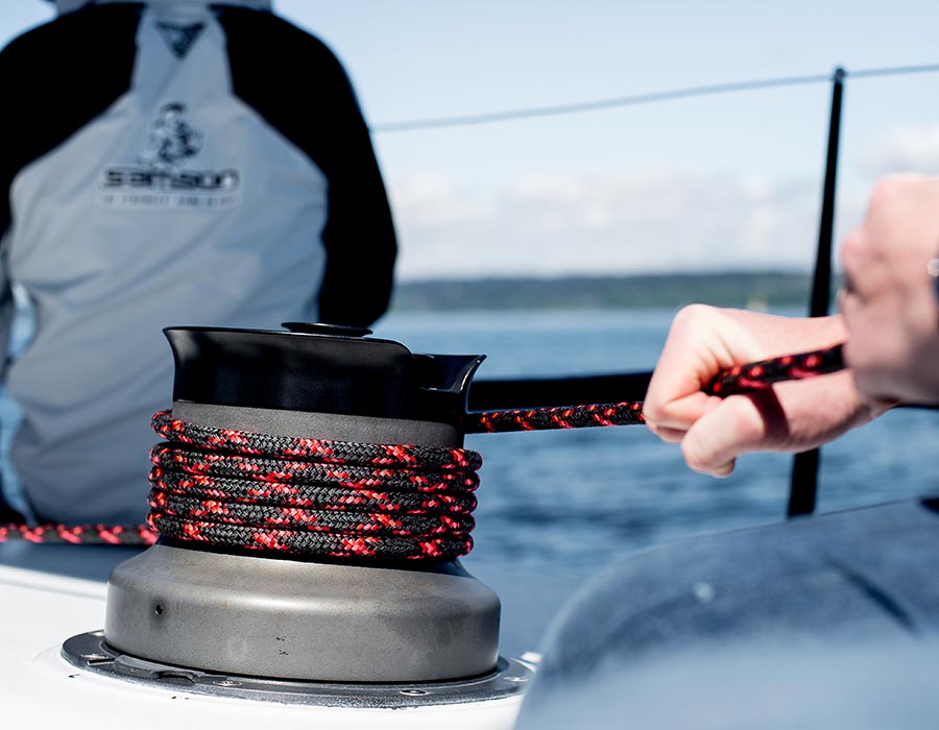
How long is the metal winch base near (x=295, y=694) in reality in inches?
7.4

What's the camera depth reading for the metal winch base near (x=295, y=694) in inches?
33.8

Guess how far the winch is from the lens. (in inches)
34.1

